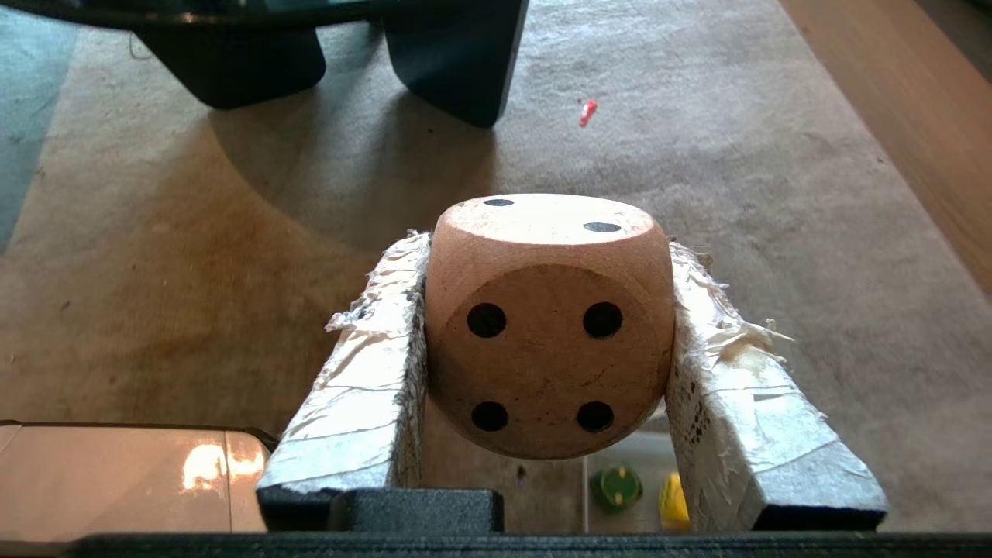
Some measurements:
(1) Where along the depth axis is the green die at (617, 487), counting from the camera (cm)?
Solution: 60.4
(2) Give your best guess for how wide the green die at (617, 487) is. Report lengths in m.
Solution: 0.059
